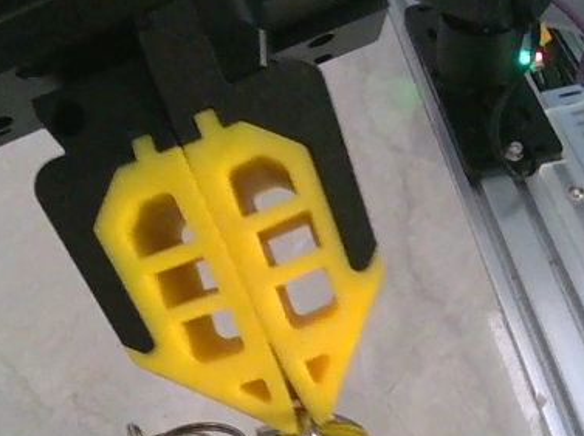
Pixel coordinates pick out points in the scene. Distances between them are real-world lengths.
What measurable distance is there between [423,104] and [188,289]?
0.417m

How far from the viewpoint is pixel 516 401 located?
1.137ft

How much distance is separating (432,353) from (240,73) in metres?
0.307

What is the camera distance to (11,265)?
45.7 cm

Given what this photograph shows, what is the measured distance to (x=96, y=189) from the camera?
10.0 cm

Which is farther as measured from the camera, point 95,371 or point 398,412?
point 95,371

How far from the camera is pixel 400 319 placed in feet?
1.269

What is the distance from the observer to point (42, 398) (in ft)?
1.270

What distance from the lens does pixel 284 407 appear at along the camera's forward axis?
4.55 inches

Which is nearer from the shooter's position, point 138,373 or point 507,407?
point 507,407

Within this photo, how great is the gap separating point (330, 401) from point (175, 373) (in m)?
0.031

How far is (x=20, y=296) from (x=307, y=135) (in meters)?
0.399

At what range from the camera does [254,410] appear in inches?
4.54

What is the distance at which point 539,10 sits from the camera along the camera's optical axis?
40.7 cm

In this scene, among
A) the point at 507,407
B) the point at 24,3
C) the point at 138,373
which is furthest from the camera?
the point at 138,373

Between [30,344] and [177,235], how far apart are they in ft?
1.141

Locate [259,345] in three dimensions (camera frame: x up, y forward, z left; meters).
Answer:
(-0.024, 0.111, 0.006)

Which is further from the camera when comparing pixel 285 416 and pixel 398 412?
pixel 398 412

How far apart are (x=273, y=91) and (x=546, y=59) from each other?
1.546ft

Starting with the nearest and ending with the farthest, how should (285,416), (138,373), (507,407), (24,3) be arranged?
(24,3)
(285,416)
(507,407)
(138,373)

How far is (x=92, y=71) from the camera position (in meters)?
0.105

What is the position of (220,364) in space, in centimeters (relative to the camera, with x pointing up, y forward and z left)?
(-2.7, 11.1, 1.3)

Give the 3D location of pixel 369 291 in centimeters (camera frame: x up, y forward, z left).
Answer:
(-1.4, 11.1, -1.4)
